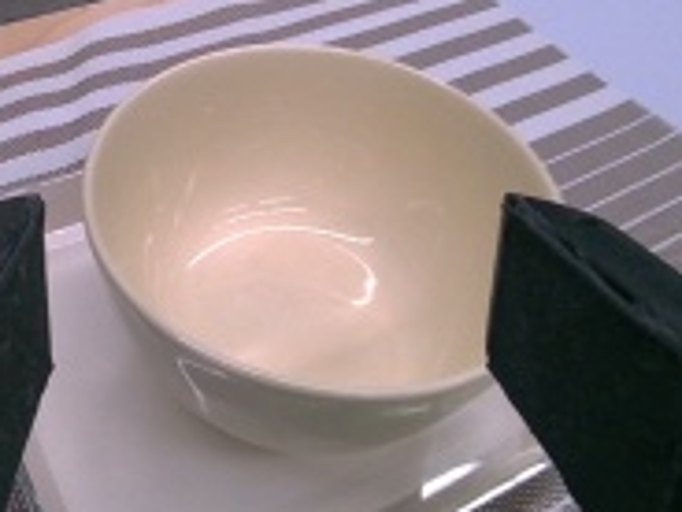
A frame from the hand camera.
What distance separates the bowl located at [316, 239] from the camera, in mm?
261 millimetres
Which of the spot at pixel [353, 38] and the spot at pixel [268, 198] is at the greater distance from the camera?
the spot at pixel [353, 38]
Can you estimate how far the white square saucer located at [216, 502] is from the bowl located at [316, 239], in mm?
89 millimetres
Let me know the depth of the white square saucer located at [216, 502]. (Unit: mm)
211 millimetres
